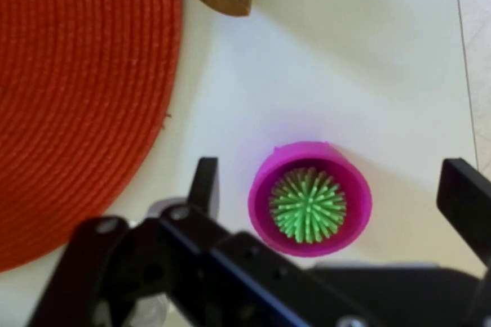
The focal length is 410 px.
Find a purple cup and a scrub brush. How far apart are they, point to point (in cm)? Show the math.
Purple cup: pixel (305, 154), depth ~ 20.7 cm
Scrub brush: pixel (308, 205), depth ~ 21.3 cm
Gap across the image ~ 2.7 cm
Depth gap = 21.3 - 20.7 = 0.6 cm
Distance = sqrt(gap across the image**2 + depth gap**2) = sqrt(2.7**2 + 0.6**2) = 2.8 cm
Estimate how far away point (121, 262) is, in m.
0.099
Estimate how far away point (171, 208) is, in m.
0.116
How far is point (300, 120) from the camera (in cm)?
22.9
